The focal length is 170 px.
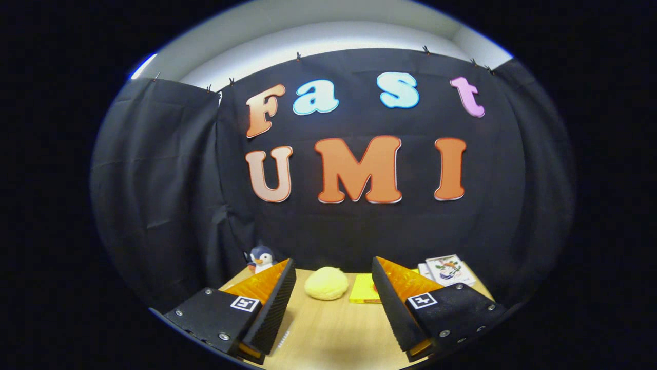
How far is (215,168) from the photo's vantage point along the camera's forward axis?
909mm

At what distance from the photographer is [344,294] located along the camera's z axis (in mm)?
550

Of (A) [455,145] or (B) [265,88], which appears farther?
(B) [265,88]

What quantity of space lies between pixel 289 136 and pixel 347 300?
34.18 inches

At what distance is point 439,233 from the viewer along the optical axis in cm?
62.1

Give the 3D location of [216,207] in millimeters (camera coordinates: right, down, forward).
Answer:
(-776, 121, 903)

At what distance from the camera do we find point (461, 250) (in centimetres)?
59.2

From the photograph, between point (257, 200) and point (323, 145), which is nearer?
point (323, 145)

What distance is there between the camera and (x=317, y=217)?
0.78 m

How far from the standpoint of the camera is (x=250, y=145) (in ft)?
2.81

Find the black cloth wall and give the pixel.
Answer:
[169,195]

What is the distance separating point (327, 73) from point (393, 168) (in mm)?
643

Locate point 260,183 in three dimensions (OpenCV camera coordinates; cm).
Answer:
(-41.1, -5.1, 86.7)

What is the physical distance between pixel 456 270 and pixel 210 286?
1420 mm

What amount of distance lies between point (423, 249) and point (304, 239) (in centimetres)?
58.3

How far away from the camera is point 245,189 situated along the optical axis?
3.040 ft

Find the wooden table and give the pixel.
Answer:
(328,329)

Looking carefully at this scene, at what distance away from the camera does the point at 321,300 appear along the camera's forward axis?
1.714 ft
